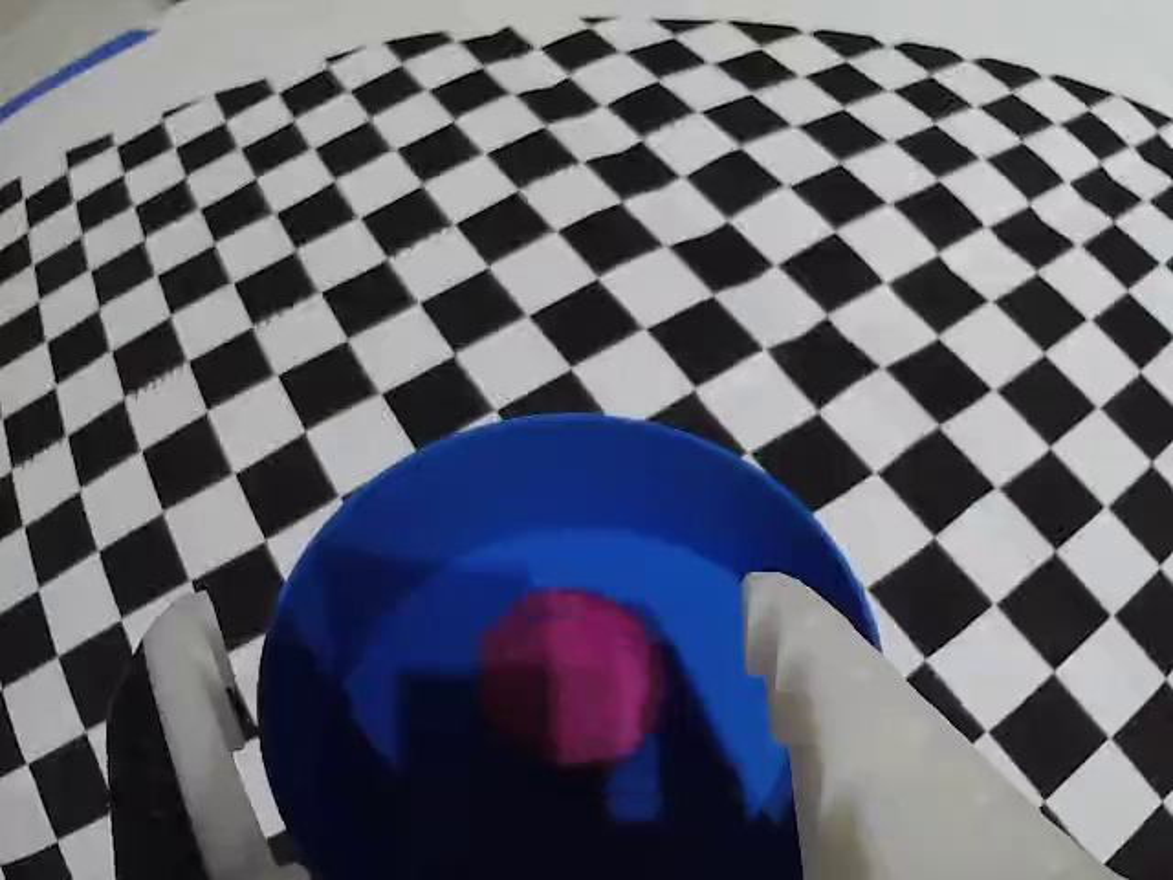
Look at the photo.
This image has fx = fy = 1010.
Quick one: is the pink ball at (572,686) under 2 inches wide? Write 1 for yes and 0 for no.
1
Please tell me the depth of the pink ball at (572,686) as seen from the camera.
about 7.1 inches
